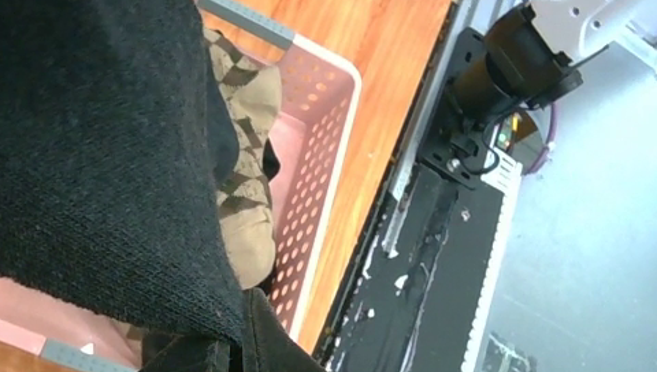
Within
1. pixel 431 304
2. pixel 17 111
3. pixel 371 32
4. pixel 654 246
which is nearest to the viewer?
pixel 17 111

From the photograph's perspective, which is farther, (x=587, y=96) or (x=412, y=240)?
(x=587, y=96)

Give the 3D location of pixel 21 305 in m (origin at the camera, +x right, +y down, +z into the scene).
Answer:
(-0.211, 0.082, 0.377)

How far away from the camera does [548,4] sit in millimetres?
513

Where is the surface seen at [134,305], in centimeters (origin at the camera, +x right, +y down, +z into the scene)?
(-3.2, 1.9, 9.2)

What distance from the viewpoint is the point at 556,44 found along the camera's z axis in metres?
0.522

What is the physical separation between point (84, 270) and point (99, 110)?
25 millimetres

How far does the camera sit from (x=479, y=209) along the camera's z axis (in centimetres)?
61.3

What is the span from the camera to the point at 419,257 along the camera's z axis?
55.7cm

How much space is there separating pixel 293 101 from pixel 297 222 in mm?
124

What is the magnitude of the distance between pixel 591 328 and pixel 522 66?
0.273 m

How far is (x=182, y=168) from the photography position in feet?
0.341

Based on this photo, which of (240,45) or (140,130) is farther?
(240,45)

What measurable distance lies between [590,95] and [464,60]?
7.68 inches

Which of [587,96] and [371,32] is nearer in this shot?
[371,32]

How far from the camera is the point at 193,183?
10.8cm

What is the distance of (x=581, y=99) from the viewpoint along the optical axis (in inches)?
30.05

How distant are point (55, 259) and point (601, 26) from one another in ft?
1.616

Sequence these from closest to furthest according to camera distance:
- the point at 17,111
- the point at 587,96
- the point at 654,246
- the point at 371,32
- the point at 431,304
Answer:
1. the point at 17,111
2. the point at 431,304
3. the point at 371,32
4. the point at 654,246
5. the point at 587,96

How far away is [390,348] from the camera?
50.6cm

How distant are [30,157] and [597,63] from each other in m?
0.835

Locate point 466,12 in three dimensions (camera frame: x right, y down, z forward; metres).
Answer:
(0.156, -0.200, 0.729)

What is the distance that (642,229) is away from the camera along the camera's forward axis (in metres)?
0.724
